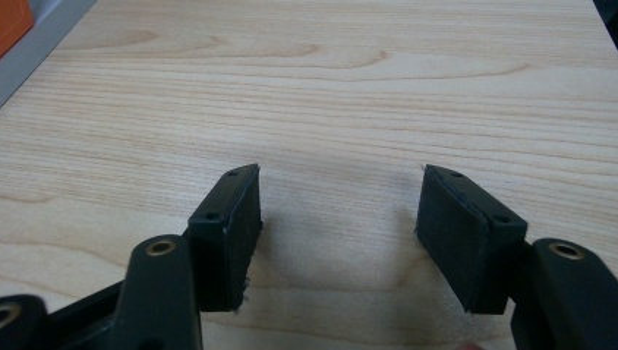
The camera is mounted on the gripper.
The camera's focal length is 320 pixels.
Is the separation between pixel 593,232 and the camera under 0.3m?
Yes.
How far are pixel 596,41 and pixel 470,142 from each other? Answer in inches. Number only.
4
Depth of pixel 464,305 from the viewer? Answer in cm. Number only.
7
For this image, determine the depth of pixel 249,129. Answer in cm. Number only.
13
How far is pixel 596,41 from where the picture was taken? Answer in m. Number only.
0.15
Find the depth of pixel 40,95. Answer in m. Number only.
0.14
